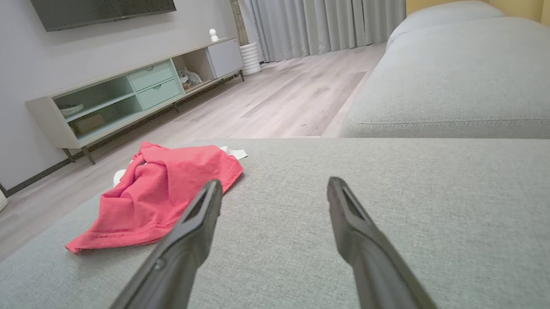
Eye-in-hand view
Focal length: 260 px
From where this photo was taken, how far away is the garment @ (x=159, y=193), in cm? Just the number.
31
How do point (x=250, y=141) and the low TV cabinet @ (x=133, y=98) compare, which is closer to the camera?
point (x=250, y=141)
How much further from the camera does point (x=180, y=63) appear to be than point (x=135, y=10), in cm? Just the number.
48
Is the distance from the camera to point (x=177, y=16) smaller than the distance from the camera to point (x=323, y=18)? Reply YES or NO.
YES.
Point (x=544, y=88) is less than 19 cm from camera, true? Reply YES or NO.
NO.
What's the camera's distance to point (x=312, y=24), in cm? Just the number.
351
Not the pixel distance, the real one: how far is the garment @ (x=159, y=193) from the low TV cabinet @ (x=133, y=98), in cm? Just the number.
203
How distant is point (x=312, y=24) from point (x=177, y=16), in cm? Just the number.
174
